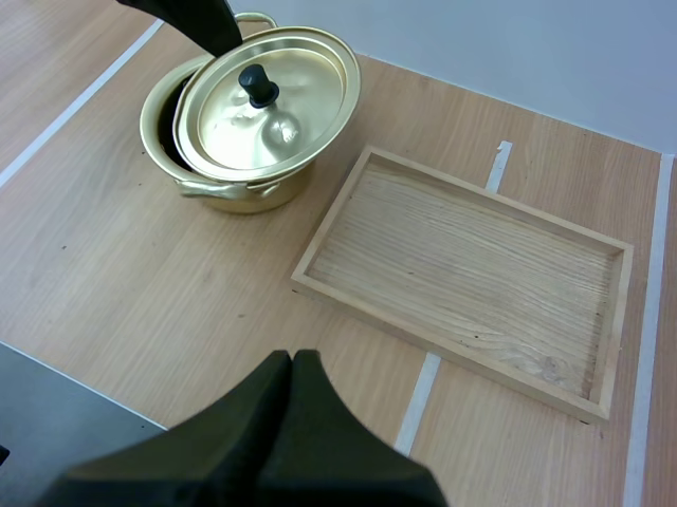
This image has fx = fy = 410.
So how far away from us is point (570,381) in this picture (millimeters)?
322
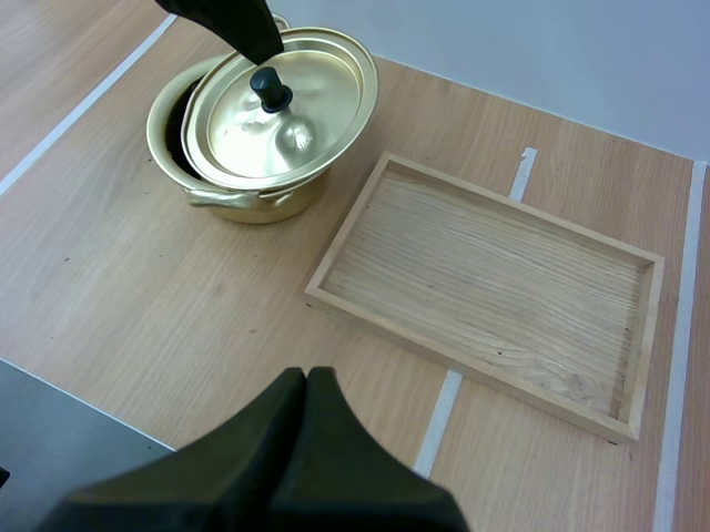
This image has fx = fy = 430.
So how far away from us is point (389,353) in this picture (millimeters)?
341
